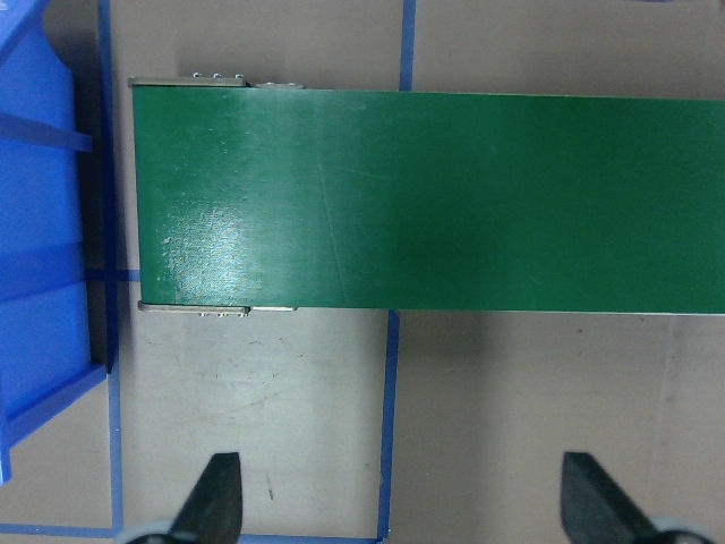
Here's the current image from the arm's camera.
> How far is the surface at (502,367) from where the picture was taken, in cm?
Approx. 45.3 cm.
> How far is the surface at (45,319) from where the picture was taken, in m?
Approx. 0.379 m.
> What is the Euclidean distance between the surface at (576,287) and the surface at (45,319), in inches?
Approx. 15.0 in.
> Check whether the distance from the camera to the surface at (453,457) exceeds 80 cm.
No.
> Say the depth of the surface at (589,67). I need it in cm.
Approx. 41.6 cm.
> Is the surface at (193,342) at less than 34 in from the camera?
Yes.
